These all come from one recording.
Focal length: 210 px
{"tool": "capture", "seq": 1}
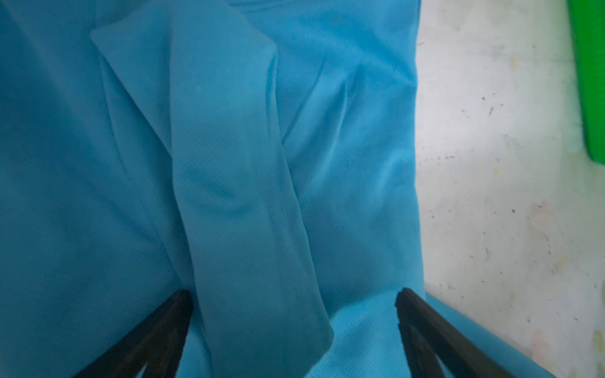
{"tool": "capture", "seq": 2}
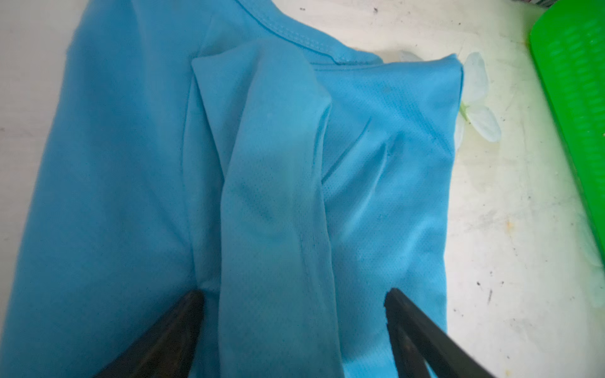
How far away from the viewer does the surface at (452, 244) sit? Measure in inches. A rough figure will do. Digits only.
6
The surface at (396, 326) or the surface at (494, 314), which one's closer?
surface at (396, 326)
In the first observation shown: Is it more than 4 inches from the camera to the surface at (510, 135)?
yep
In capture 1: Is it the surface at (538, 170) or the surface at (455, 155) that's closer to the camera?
surface at (455, 155)
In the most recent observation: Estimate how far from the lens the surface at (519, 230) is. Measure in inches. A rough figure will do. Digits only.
7
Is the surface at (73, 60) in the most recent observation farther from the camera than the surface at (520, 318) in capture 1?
nope
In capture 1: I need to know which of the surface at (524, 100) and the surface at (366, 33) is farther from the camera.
surface at (524, 100)
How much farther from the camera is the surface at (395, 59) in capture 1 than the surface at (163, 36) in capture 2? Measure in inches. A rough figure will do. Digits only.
1
